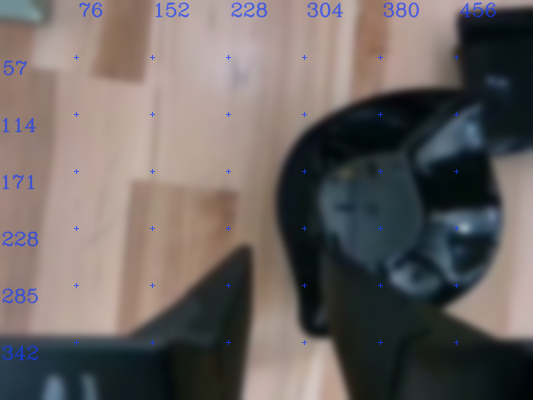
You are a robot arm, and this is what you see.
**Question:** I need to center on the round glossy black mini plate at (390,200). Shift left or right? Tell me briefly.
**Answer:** Right, that's it.

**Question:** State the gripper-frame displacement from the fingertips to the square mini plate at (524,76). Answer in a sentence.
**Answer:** The square mini plate at (524,76) is 10.9 cm to the right, 5.4 cm up and 7.4 cm forward.

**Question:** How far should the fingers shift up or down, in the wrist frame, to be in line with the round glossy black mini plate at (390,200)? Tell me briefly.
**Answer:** Around 1.0 cm up, I think.

